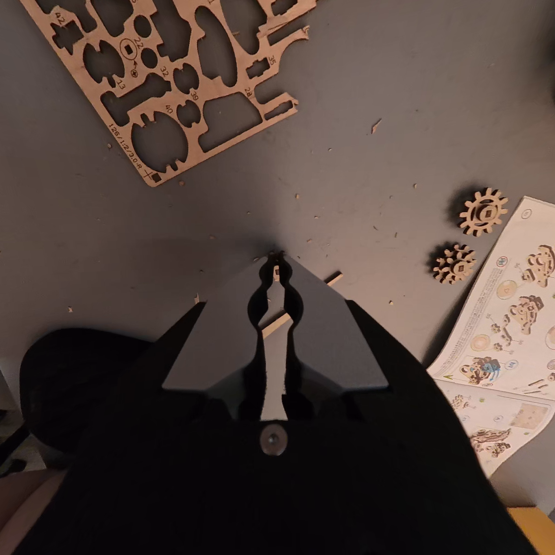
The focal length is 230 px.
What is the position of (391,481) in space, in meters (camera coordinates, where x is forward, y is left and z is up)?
(0.044, -0.022, -0.039)

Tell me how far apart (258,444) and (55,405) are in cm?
22.3

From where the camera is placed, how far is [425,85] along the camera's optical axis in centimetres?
12.9

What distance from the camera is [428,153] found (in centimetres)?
14.1

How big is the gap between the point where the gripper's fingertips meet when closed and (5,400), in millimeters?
489

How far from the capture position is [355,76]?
0.416 feet

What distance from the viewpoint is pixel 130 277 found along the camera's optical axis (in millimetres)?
166

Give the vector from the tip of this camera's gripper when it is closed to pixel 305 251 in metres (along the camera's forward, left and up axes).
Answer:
(0.009, -0.021, 0.005)

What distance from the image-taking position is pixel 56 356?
0.545 ft

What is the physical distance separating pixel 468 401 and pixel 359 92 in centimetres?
26.4

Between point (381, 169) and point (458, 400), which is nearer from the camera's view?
point (381, 169)

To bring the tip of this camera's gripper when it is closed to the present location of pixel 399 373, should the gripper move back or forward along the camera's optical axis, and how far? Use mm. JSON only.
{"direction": "back", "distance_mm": 85}

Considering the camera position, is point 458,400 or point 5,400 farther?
point 5,400

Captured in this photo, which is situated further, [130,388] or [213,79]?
[213,79]

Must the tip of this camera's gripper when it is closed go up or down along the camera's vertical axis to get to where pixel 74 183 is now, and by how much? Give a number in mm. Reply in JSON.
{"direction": "up", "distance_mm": 44}

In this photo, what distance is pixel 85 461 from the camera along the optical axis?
0.05 meters

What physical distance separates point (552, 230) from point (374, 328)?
0.588 feet

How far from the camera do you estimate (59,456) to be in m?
0.23

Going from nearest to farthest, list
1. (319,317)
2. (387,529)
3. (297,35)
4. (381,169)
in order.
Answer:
(387,529) → (319,317) → (297,35) → (381,169)

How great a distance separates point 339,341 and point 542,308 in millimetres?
207

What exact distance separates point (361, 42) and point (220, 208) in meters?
0.12

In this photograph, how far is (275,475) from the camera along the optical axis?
0.148ft

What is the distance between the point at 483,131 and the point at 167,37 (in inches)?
7.12

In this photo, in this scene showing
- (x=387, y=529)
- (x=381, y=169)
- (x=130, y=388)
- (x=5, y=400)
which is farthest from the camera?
(x=5, y=400)

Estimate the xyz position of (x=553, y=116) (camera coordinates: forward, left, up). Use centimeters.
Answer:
(13.5, -16.0, 9.3)

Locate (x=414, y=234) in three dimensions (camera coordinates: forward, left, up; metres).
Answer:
(0.160, -0.094, 0.029)

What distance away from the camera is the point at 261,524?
1.55 inches
